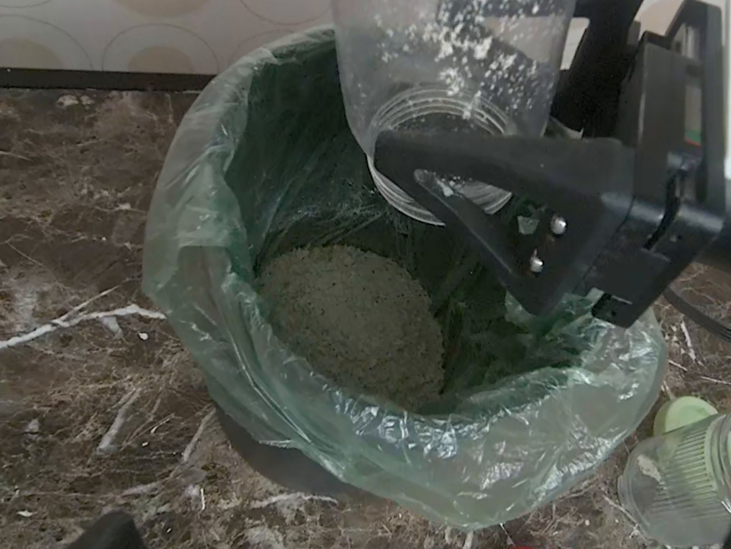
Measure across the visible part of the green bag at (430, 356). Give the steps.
Actual size ≈ 22.1 cm
Edges: (177, 131), (573, 483)
Size in pixels = √((573 - 177)² + (483 - 131)²) = 530 px
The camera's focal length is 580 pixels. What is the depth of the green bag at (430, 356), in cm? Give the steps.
Depth = focal length × actual size / size in pixels = 580 × 22.1 / 530 = 24.2 cm
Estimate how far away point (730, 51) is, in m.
0.15
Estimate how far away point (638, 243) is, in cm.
16.4
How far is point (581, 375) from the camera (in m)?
0.24
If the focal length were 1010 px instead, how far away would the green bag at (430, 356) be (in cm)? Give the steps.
Depth = focal length × actual size / size in pixels = 1010 × 22.1 / 530 = 42.1 cm
